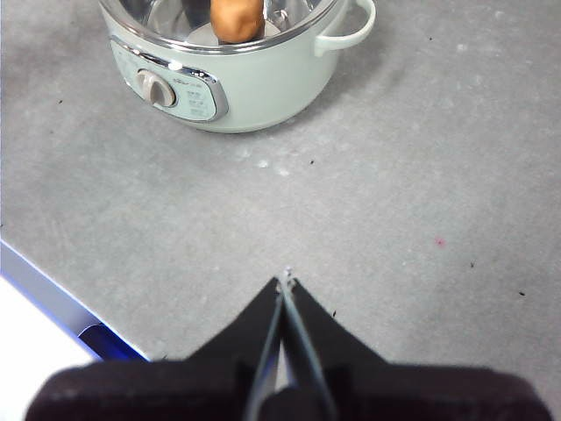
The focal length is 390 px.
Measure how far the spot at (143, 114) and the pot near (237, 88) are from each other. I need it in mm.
155 mm

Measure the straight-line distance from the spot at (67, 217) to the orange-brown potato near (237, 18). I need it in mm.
264 mm

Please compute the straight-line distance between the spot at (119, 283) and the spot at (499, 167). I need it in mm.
418 mm

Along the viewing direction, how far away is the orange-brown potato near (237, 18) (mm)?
392 mm

